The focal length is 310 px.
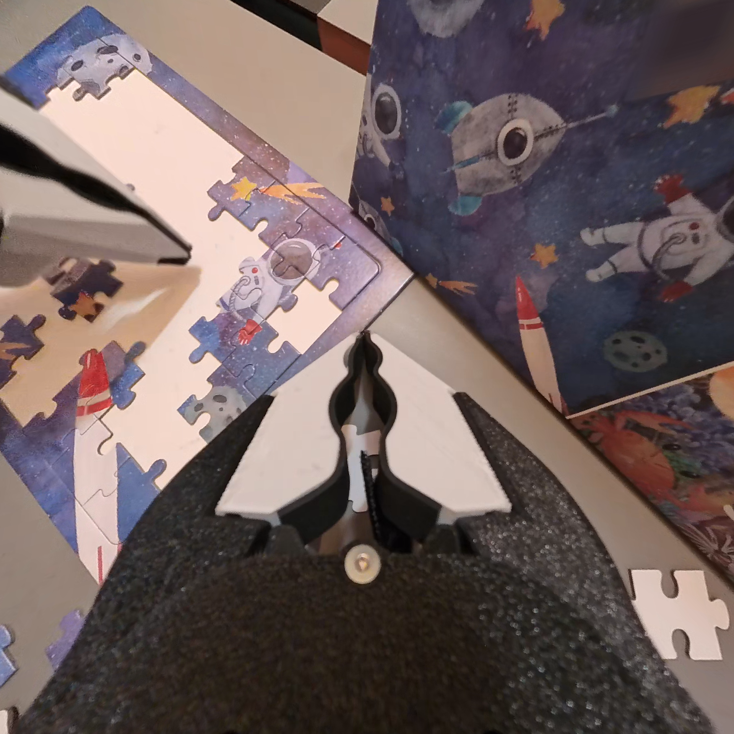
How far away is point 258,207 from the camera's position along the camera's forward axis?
0.570 feet

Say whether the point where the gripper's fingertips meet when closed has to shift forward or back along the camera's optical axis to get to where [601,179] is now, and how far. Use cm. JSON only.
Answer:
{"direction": "back", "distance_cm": 6.9}

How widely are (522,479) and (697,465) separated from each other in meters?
0.088

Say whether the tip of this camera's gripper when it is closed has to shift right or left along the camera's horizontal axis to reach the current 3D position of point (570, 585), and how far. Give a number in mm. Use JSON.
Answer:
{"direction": "right", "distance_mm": 35}

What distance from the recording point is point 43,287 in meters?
0.173

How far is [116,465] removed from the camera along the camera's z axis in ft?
0.495

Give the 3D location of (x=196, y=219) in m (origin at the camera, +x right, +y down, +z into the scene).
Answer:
(-0.097, -0.084, 0.175)

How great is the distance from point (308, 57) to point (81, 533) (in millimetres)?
292

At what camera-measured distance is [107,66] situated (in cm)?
20.1

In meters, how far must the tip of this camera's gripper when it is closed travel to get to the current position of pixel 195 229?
0.117

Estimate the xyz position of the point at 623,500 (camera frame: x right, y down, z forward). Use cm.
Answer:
(11.1, 5.7, 13.3)

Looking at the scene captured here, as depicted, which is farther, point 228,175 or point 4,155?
point 228,175

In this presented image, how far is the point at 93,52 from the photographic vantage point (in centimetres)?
20.4

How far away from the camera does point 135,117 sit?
0.192 metres

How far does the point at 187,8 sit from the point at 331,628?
0.342m

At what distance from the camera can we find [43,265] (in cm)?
12.5

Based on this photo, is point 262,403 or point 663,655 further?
point 663,655

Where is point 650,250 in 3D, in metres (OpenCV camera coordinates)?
(0.077, -0.032, 0.084)

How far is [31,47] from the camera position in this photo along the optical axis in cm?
20.9

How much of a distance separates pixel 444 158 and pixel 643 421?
0.120 metres

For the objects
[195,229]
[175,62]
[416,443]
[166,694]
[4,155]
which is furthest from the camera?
[175,62]

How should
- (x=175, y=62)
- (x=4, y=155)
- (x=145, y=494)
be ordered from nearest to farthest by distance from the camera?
(x=4, y=155) → (x=145, y=494) → (x=175, y=62)

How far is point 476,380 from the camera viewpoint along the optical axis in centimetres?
14.7

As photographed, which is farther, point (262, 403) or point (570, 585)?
point (262, 403)

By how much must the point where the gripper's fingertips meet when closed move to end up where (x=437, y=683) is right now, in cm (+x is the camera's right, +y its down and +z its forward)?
(1.0, 5.6, -11.3)

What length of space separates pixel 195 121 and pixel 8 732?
0.314 meters

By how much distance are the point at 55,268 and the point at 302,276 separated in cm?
14.3
